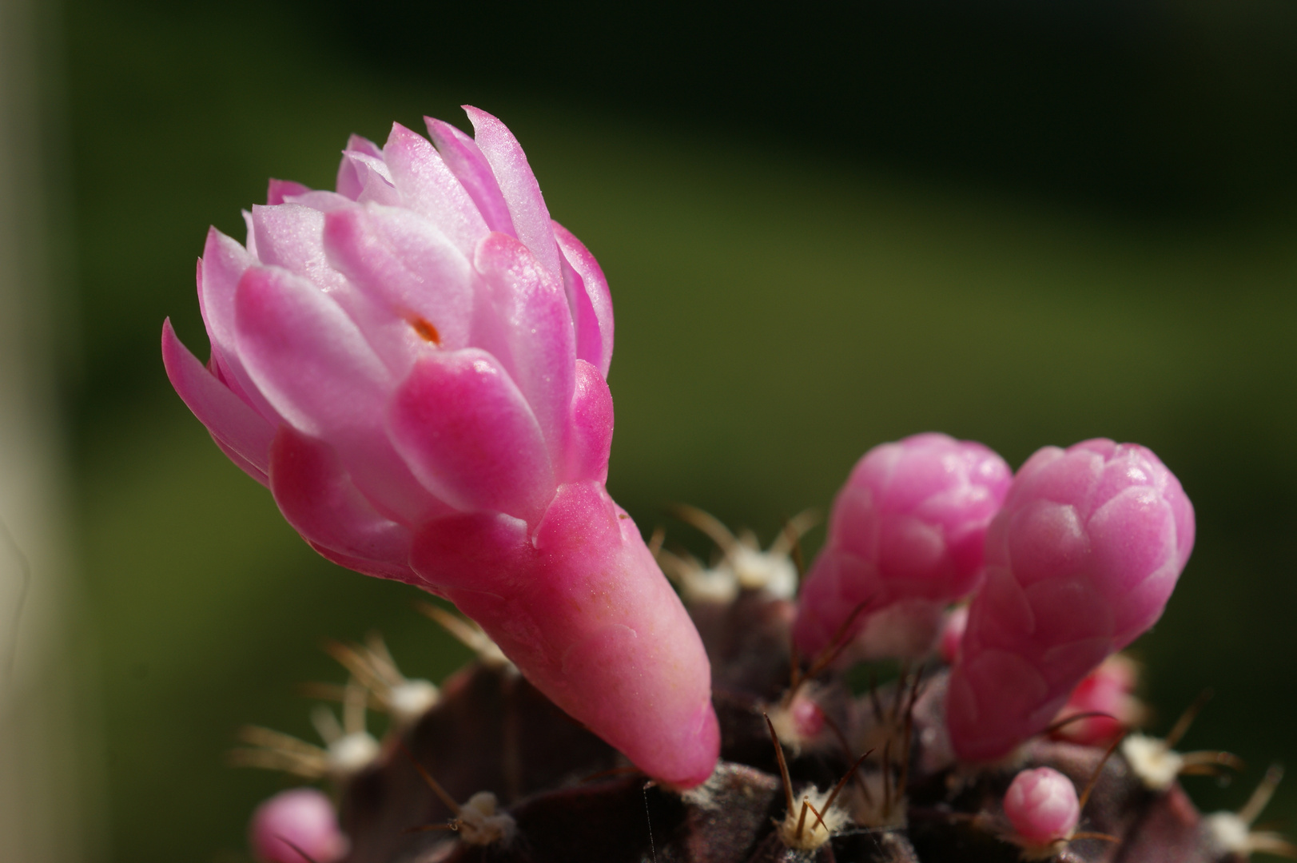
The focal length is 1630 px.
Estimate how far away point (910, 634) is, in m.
0.102
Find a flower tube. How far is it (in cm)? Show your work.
Position in the image: (453, 419)
Edge pixels: (276, 180), (697, 783)
Size in the image = sqrt((697 - 276)^2 + (783 - 180)^2) = 735 px
Real size: about 3.5 cm
Distance = focal length * real size / size in the image = 1630 * 3.5 / 735 = 7.8 cm
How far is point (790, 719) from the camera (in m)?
0.096
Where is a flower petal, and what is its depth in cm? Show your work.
Position in the image: (326, 384)
Edge pixels: (248, 270), (419, 519)
Size in the image = sqrt((419 - 248)^2 + (519 - 270)^2) = 302 px
Real size: about 1.4 cm
Distance = focal length * real size / size in the image = 1630 * 1.4 / 302 = 7.6 cm
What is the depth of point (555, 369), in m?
0.078
